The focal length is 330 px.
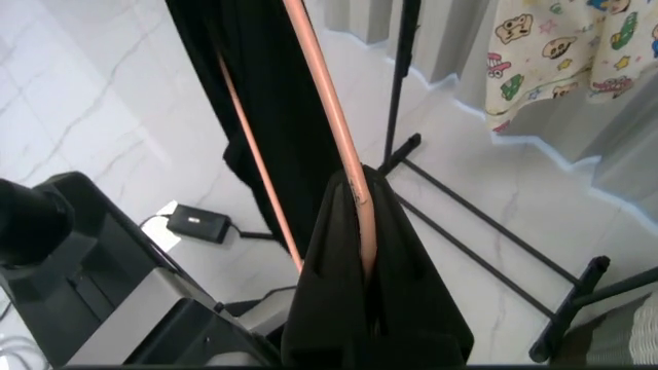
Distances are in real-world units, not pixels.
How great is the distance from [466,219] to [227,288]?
83.0cm

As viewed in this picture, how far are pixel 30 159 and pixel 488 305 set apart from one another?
5.922ft

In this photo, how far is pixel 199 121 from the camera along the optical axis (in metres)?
1.365

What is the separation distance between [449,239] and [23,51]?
2205mm

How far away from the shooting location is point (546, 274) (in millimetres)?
1017

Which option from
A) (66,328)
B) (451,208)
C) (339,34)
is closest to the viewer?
(66,328)

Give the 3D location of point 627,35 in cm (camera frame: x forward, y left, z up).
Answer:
(47.1, -44.1, 21.9)

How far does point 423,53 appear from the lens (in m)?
1.332

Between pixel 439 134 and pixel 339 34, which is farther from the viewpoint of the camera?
pixel 339 34

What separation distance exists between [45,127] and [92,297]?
146.1 centimetres

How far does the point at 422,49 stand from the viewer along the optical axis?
132.2 cm

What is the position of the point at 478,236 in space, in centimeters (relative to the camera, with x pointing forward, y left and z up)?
(109.3, -50.8, -17.4)

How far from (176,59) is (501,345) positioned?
5.652 ft

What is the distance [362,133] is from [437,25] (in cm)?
47.7

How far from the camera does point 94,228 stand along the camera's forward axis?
0.391m

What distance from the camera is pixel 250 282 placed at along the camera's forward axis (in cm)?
106.5

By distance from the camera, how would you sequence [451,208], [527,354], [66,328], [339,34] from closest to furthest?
[66,328] < [527,354] < [451,208] < [339,34]

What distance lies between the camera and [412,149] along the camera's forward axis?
1.274 m

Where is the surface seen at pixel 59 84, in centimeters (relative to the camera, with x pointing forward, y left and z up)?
(151.5, 125.4, 47.0)

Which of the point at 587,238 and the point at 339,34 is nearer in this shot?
the point at 587,238

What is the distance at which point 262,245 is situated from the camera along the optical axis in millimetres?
1120

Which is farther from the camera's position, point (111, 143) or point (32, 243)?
point (111, 143)

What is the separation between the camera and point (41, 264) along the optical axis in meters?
0.377
